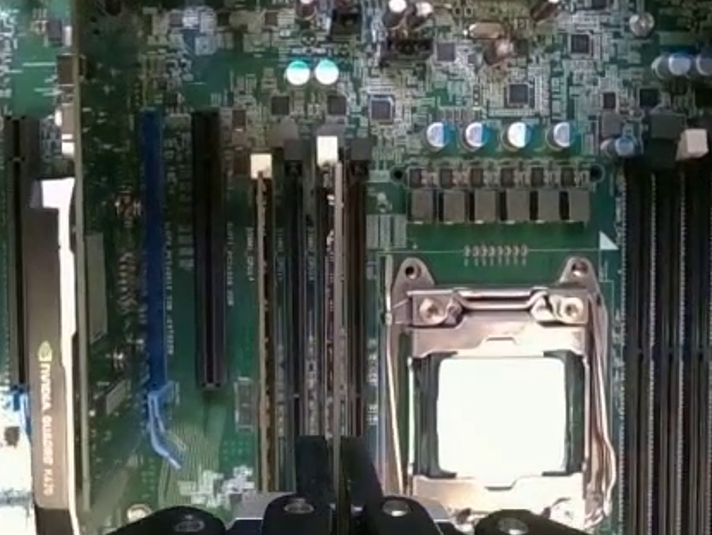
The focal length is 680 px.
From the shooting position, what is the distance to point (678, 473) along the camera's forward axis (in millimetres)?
245

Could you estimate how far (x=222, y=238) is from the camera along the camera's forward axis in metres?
0.221

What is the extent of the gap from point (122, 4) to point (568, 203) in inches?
5.96

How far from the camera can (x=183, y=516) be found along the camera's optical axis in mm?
101

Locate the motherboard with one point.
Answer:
[540,36]

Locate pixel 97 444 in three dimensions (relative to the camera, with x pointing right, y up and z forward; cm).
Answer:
(-6.2, -4.3, 15.8)

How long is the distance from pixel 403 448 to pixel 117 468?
9.6cm

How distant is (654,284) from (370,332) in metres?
0.098

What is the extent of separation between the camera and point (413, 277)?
0.752 feet

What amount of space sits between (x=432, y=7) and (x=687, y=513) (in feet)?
0.628

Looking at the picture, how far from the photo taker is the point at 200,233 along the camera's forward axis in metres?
0.219

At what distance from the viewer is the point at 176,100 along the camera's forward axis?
0.219 meters

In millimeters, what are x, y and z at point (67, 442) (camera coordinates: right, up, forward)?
(-68, -41, 153)

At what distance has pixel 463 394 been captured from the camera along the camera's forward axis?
0.228m

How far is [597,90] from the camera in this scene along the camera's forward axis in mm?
234
